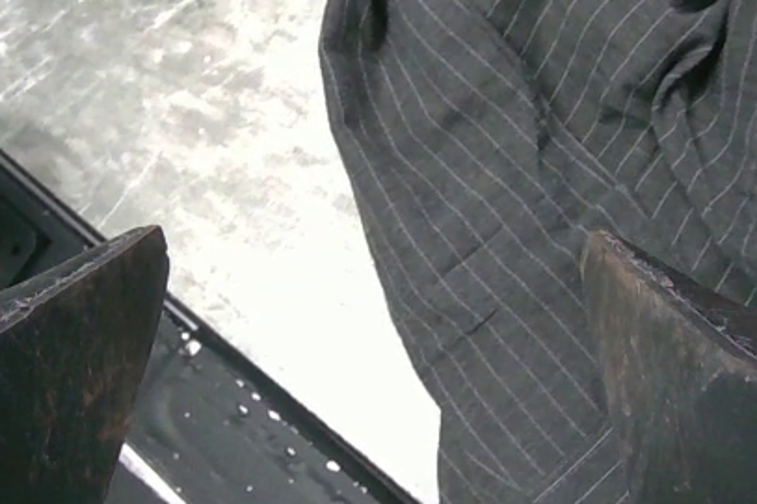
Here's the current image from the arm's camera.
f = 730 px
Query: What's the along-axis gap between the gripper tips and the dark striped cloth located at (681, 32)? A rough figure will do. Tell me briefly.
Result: 143 mm more.
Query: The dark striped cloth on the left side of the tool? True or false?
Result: False.
